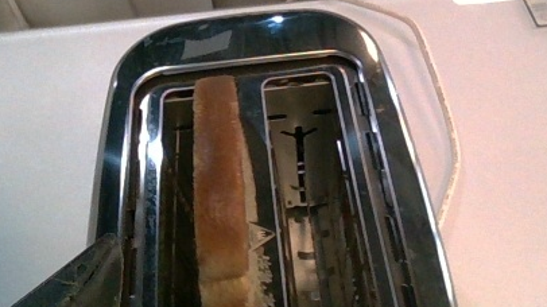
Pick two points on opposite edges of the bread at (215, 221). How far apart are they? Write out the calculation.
True span: about 2.0 cm
Opposite edges: (194, 222), (248, 221)
Span in pixels = sqrt((248 - 194)^2 + (222 - 221)^2) = 54 px
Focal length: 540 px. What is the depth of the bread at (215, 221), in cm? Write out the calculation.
Distance from the camera = focal length * true span / span in pixels = 540 * 2.0 / 54 = 20.0 cm
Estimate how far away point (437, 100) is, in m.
0.52
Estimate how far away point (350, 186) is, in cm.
25.5
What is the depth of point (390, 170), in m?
0.25
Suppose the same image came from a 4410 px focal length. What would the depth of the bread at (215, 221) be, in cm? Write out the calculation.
Distance from the camera = focal length * true span / span in pixels = 4410 * 2.0 / 54 = 163.3 cm
